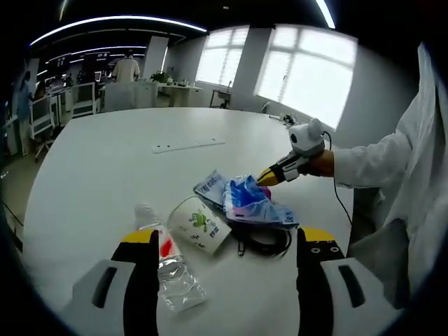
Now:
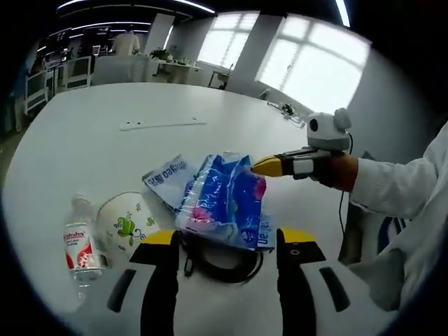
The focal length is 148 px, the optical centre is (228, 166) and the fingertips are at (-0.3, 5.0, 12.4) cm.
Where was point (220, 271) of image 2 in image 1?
[265, 247]
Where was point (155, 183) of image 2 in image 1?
[204, 192]
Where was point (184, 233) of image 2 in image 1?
[234, 224]
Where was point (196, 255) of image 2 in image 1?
[246, 238]
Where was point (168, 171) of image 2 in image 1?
[210, 182]
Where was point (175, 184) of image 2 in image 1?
[218, 191]
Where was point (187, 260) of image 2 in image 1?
[239, 243]
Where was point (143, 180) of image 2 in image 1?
[194, 190]
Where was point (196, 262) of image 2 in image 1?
[246, 243]
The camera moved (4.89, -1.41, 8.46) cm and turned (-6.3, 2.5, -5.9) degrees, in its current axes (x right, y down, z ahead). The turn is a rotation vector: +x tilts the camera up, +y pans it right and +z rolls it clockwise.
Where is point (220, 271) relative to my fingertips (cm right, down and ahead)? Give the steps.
Same point in image 1: (265, 247)
Lens distortion: too large to triangulate
Depth ≈ 15.0 cm
Right of the camera ≈ -1.0 cm
Down from the camera ≈ 13.0 cm
From the fingertips = (right, down, depth) - fingertips = (-1.0, 13.0, 15.0) - (-0.3, 5.0, 12.4) = (-0.7, 8.0, 2.6) cm
Between the fingers? no
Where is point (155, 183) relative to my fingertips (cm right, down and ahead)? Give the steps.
Same point in image 1: (204, 192)
Lens distortion: too large to triangulate
Depth ≈ 20.9 cm
Right of the camera ≈ -11.2 cm
Down from the camera ≈ 2.7 cm
From the fingertips = (right, down, depth) - fingertips = (-11.2, 2.7, 20.9) - (-0.3, 5.0, 12.4) = (-10.9, -2.3, 8.5) cm
Between the fingers? no
